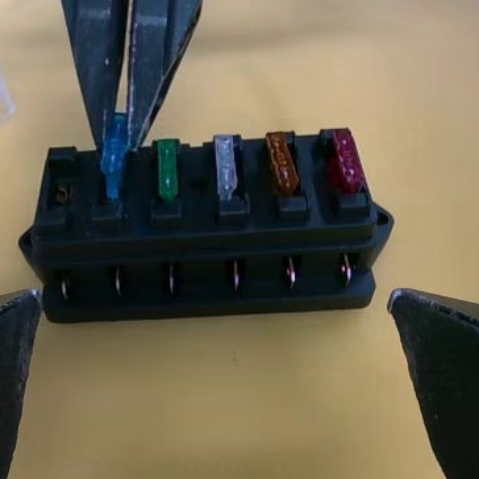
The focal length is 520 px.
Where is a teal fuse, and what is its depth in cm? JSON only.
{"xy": [115, 161], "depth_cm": 13.3}
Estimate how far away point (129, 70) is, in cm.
12.9
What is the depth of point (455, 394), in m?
0.08
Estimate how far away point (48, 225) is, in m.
0.13
